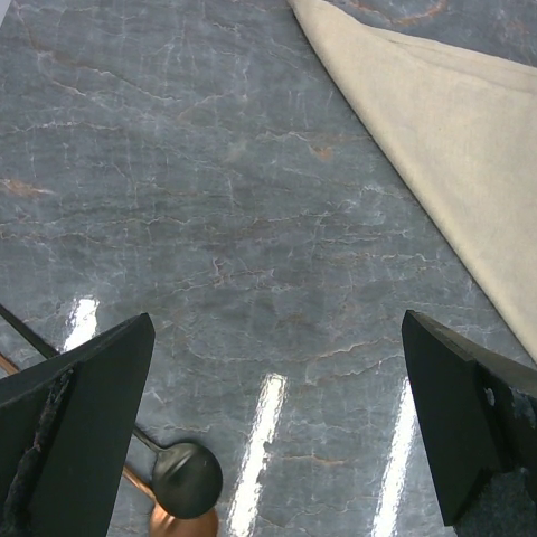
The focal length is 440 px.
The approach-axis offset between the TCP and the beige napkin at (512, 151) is 0.304 m.
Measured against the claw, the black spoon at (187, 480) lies left.
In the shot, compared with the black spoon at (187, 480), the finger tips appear higher.
